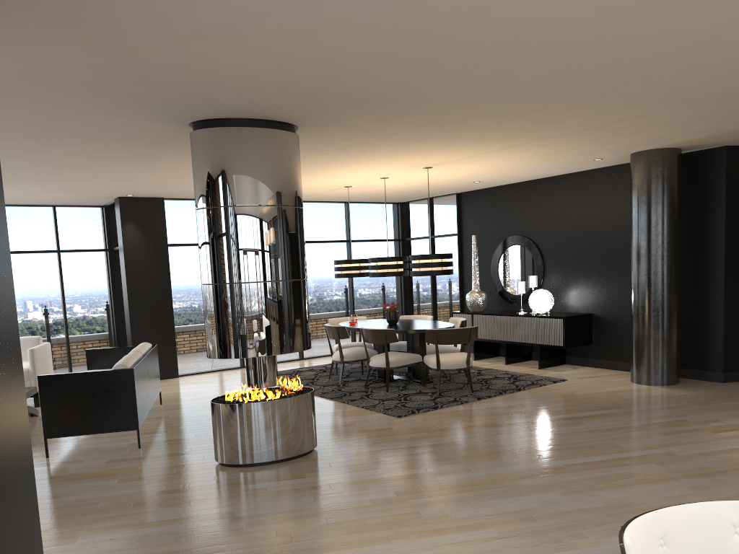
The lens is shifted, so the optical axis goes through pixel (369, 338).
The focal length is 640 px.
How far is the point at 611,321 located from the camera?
8.67 meters

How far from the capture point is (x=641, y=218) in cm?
741

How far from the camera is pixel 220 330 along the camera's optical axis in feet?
16.5

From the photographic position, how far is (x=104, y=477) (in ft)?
16.6

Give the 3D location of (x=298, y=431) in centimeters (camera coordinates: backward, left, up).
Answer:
(-529, 59, -77)

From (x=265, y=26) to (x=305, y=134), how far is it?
2516 millimetres

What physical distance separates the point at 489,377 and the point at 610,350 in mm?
1759

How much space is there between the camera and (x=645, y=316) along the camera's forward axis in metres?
7.50

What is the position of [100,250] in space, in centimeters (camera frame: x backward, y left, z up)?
(-1024, 432, 140)

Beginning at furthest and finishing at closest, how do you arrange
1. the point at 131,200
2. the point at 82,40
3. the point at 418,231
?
the point at 418,231 > the point at 131,200 > the point at 82,40

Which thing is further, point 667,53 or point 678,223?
point 678,223

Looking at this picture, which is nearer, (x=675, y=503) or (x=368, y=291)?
(x=675, y=503)

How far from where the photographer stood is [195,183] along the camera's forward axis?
497cm

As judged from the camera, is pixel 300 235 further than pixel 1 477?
Yes

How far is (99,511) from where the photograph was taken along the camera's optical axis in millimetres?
4337

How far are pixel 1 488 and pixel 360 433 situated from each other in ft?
13.1

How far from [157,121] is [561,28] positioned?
9.93ft

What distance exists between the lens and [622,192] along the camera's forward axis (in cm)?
834

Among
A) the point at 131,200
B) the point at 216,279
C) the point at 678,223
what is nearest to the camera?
the point at 216,279

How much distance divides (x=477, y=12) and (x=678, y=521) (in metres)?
2.39

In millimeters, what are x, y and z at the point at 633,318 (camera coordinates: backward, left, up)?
(-7660, -3180, 235)

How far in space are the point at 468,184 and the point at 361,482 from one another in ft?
20.7

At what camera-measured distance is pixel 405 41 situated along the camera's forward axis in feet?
11.0
